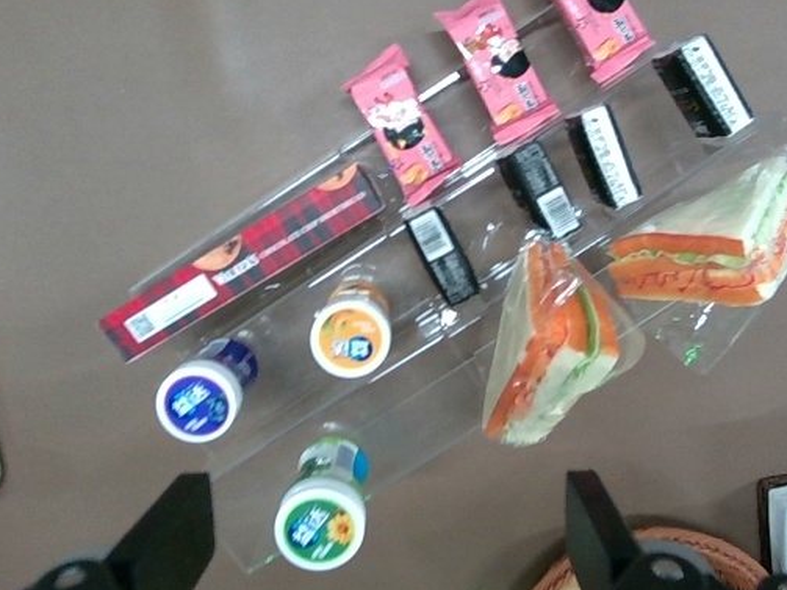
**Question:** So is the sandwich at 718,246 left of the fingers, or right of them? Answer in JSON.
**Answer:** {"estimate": "right"}

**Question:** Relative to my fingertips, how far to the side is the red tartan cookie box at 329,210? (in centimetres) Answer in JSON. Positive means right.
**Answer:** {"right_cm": -7.0}

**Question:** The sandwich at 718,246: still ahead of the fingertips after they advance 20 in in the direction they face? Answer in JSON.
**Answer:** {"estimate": false}

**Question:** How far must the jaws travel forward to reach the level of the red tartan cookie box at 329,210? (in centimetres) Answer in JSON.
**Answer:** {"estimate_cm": 31.1}

